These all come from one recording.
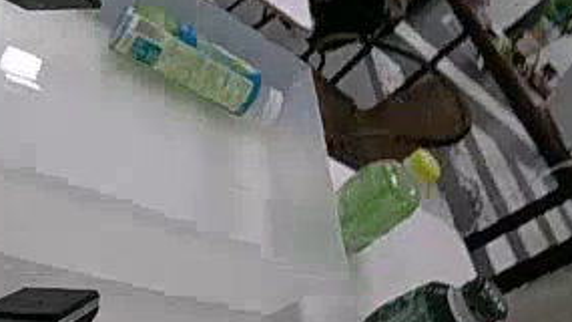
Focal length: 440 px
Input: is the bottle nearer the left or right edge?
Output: left
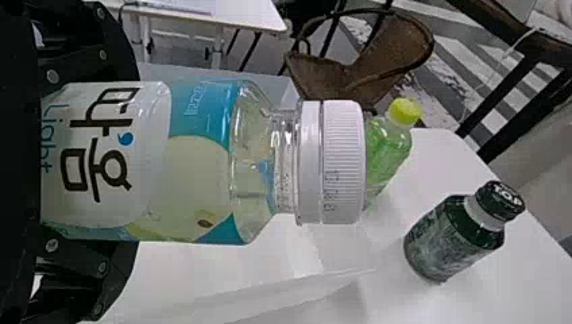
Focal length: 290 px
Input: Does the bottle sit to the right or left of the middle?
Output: right
